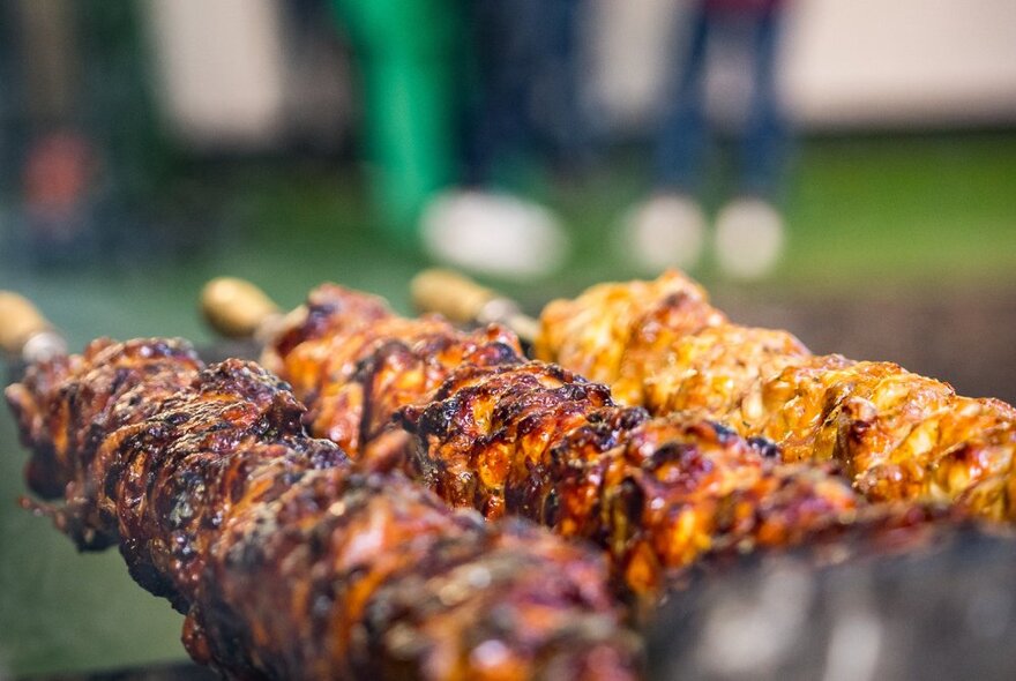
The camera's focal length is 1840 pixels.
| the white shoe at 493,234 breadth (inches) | 4.4 |
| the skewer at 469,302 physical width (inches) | 1.0 |
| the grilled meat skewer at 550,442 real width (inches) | 2.5 |
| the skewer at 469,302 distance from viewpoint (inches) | 42.1 |
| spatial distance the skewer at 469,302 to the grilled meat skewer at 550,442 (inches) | 12.7 |
